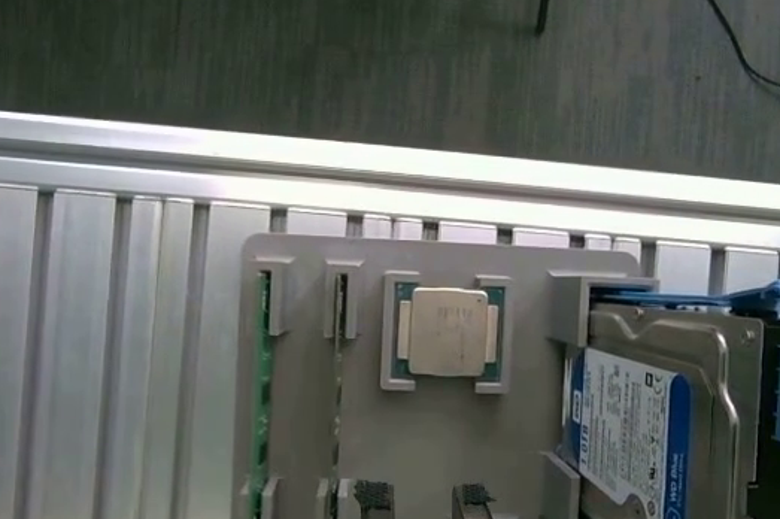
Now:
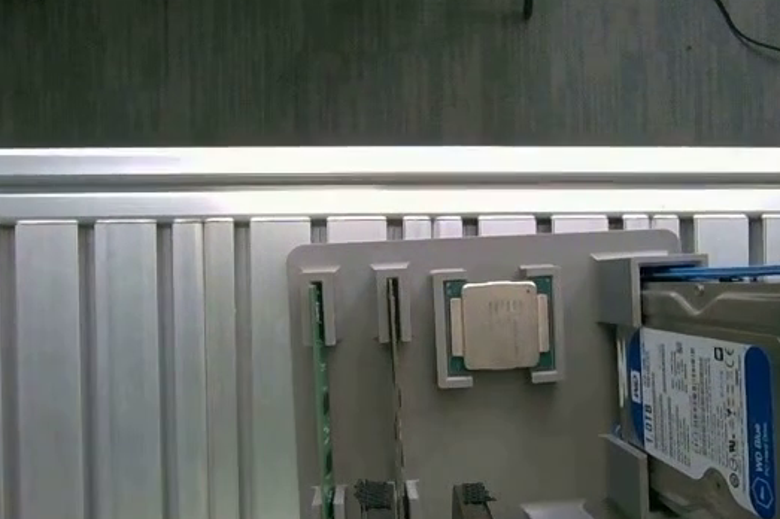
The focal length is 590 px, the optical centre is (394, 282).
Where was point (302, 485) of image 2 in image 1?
[236, 474]
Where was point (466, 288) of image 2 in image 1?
[416, 291]
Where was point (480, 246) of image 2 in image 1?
[438, 251]
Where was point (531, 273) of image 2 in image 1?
[485, 283]
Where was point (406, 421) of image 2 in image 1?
[346, 419]
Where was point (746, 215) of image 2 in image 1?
[709, 246]
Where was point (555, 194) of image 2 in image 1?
[520, 207]
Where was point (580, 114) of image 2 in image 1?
[583, 133]
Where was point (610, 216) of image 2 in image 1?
[572, 234]
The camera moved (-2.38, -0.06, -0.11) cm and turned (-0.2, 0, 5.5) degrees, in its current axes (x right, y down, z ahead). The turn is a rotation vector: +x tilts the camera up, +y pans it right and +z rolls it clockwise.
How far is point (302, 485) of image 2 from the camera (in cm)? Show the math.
Match in image 1: (236, 474)
Lens distortion: small
Without the rotation = (236, 474) rotated by (0.2, 0, -5.5) degrees = (255, 486)
Parallax in x = 255 - 302 = -47 px
Pixels from centre = 255 - 394 = -139 px
Depth = (focal length * move right - pixels from centre * move ahead) / parallax = (590 * (-2.38) - (-139) * (-0.11)) / (-47) = (-1404.2 - 15.29) / (-47) = -1419.49 / (-47) = 30.2 cm
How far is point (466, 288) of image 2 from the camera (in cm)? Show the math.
Match in image 1: (416, 291)
Lens distortion: small
Without the rotation = (416, 291) rotated by (0.2, 0, -5.5) degrees = (417, 287)
Parallax in x = 417 - 466 = -49 px
Pixels from centre = 417 - 394 = 23 px
Depth = (focal length * move right - pixels from centre * move ahead) / parallax = (590 * (-2.38) - 23 * (-0.11)) / (-49) = (-1404.2 - (-2.53)) / (-49) = -1401.67 / (-49) = 28.6 cm
